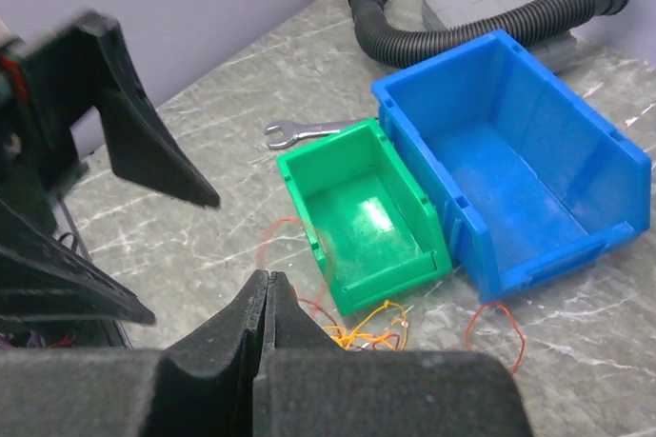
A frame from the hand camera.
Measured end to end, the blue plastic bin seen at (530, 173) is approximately 249 mm.
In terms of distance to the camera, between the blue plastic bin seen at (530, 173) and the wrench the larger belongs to the wrench.
